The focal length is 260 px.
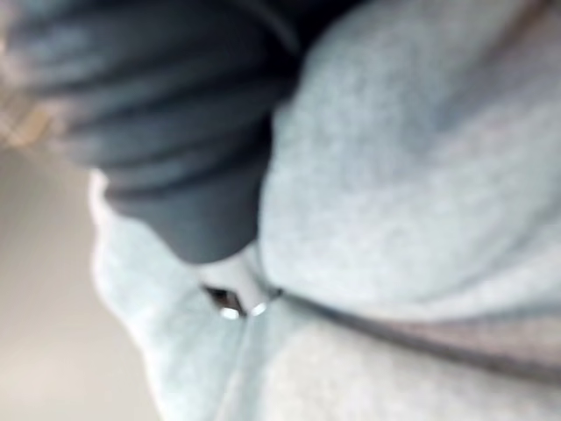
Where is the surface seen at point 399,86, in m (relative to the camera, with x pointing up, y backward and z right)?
(0.037, -0.073, 0.035)

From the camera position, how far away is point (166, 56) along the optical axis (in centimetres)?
7.2

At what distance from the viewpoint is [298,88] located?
0.08 meters

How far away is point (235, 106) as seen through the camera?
8.1 centimetres

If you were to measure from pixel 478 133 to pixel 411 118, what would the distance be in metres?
0.04

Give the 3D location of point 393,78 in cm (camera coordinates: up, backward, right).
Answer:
(3.9, -7.2, 3.3)

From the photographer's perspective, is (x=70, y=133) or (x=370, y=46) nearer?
(x=370, y=46)

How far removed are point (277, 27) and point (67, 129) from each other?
0.250 ft

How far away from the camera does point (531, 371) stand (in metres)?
0.09

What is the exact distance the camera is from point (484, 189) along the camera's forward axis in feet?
0.31

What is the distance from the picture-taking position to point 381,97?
76 mm

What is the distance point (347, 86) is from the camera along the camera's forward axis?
7.5 centimetres

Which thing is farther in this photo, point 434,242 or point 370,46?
point 434,242

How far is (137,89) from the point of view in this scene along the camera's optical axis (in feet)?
0.26

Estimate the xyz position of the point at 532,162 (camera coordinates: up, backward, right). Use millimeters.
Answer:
(20, -88, 88)

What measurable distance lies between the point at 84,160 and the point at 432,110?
11.5 cm

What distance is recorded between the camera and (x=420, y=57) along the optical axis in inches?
2.70

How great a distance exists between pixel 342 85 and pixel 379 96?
0.44 inches

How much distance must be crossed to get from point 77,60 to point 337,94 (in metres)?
0.07

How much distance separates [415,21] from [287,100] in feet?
0.13
